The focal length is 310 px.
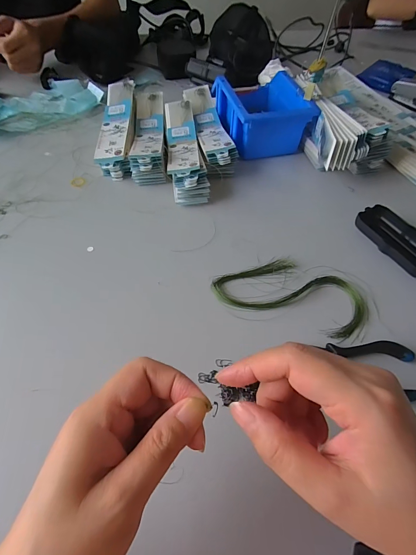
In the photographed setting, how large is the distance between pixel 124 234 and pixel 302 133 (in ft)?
1.102

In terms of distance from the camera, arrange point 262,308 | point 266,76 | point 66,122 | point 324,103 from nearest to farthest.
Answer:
point 262,308 < point 324,103 < point 66,122 < point 266,76

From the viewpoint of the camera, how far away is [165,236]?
41.6 cm

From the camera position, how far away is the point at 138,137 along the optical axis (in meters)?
0.497

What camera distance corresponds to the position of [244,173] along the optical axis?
491mm

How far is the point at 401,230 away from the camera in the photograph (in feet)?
1.357

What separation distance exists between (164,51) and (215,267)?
21.32 inches

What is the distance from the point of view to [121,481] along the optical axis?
14.6 centimetres

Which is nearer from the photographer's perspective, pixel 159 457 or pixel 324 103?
pixel 159 457

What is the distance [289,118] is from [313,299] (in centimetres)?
28.5

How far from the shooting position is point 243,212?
1.466 feet

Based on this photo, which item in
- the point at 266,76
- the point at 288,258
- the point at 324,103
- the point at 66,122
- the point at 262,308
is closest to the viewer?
the point at 262,308

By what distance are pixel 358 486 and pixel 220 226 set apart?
33.8 cm

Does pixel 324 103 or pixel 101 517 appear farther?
pixel 324 103

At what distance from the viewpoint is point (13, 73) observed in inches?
24.63

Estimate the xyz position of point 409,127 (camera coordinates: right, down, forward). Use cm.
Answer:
(34.5, -25.8, 53.1)

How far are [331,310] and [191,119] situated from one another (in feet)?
1.252

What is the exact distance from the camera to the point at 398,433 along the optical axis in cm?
13.5

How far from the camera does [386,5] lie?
78.1 cm

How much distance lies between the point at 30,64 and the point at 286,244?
61.4 centimetres

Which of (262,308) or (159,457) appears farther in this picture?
(262,308)

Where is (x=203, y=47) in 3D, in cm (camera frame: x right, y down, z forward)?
(-1.0, -56.5, 76.2)

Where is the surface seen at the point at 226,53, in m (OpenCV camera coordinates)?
(0.036, -0.451, 0.622)
